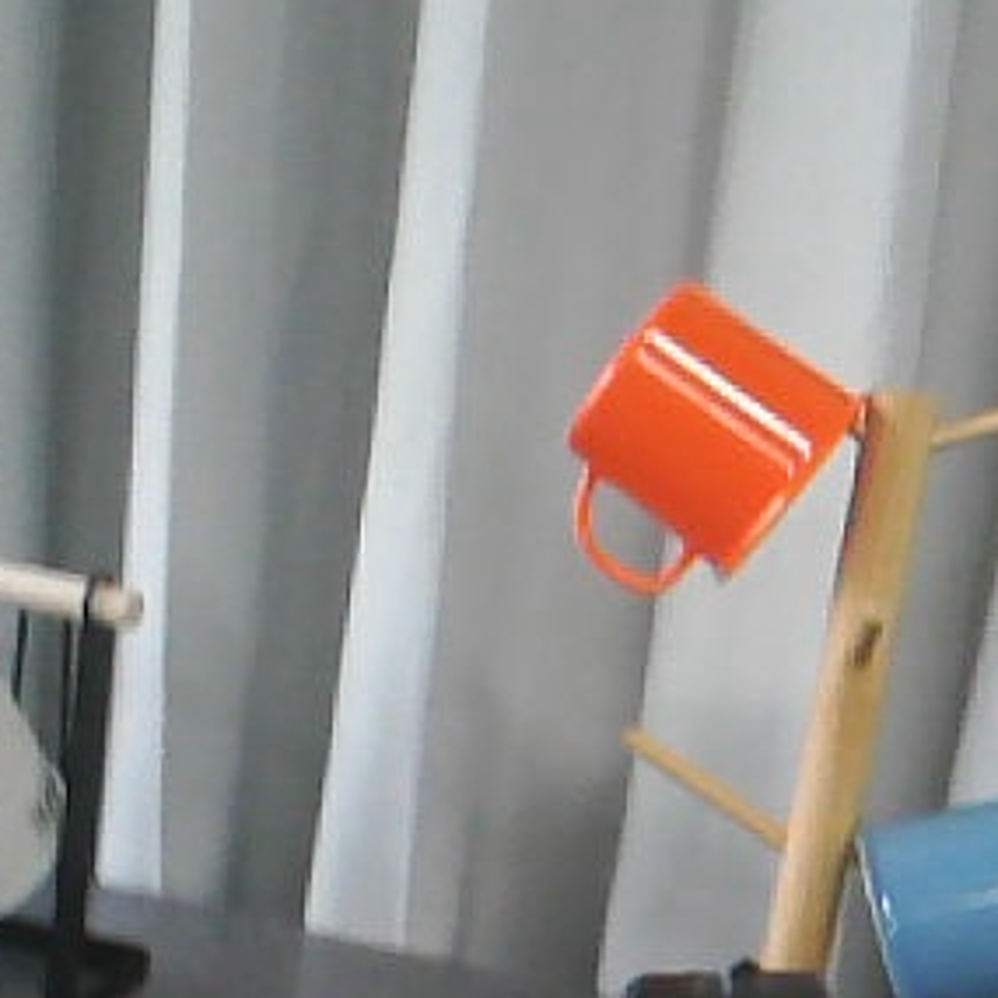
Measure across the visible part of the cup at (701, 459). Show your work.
Physical size: about 6.7 cm
Edges: (601, 379), (776, 519)
Apparent size = sqrt((776 - 601)^2 + (519 - 379)^2) = 224 px
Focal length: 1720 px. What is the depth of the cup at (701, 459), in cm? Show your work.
Depth = focal length * physical size / apparent size = 1720 * 6.7 / 224 = 51.4 cm
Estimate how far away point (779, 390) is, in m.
0.51
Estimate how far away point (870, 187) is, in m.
0.66
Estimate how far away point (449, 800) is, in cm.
75.3
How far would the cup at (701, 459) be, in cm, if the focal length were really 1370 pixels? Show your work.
Depth = focal length * physical size / apparent size = 1370 * 6.7 / 224 = 41.0 cm
